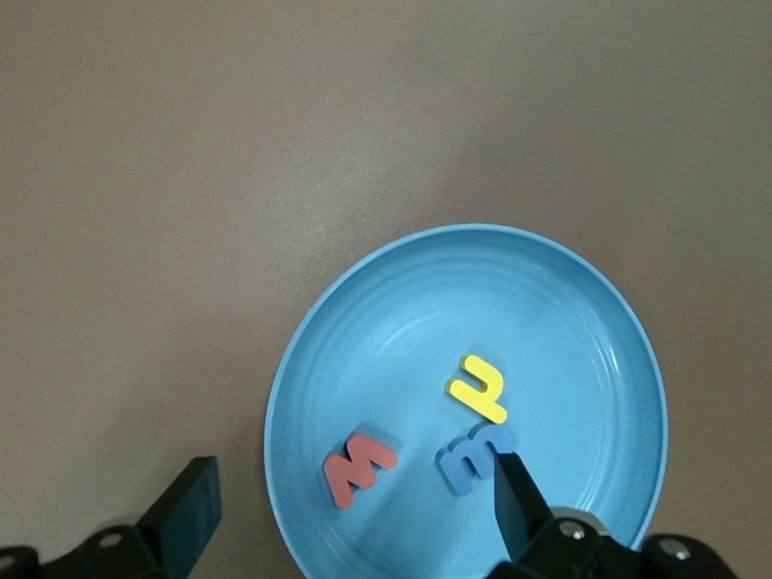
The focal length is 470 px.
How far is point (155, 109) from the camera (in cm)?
22.5
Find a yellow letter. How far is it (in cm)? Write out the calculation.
Position in the image: (485, 391)
Edge pixels: (471, 408), (496, 369)
Apparent span = sqrt((496 - 471)**2 + (408 - 369)**2) = 46 px
Real span ~ 2.3 cm
Distance = focal length * real span / apparent span = 470 * 2.3 / 46 = 23.5 cm
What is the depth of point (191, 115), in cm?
22.8
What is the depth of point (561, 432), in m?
0.244
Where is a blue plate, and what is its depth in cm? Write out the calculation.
Position in the image: (566, 314)
Edge pixels: (269, 401), (666, 401)
Apparent span = 666 - 269 = 397 px
Real span ~ 19.4 cm
Distance = focal length * real span / apparent span = 470 * 19.4 / 397 = 23.0 cm
